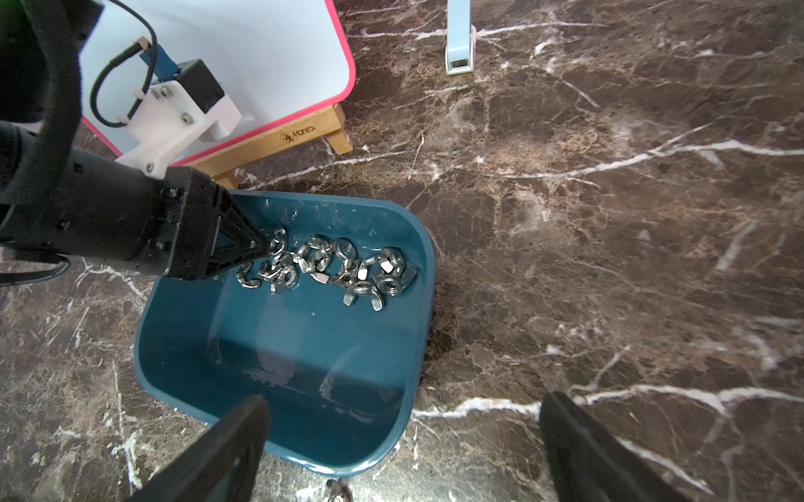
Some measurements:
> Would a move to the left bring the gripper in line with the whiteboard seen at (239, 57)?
Yes.
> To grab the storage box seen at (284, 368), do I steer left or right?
Left.
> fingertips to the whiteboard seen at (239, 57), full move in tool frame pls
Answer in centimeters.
14.3 centimeters to the left, 12.1 centimeters up, 23.0 centimeters forward.
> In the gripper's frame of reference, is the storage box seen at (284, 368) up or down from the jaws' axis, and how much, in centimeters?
11.6 centimeters down.
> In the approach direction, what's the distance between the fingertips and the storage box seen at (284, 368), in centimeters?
12.2 centimeters.
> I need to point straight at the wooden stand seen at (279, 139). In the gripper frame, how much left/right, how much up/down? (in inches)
4.7 inches to the left, 2.2 inches up.
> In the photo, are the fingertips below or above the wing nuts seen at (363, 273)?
Below.
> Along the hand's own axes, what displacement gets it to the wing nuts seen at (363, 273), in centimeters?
3.4 centimeters to the left, 4.4 centimeters down, 16.0 centimeters forward.
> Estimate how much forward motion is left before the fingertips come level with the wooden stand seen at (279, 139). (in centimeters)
23.0 centimeters.
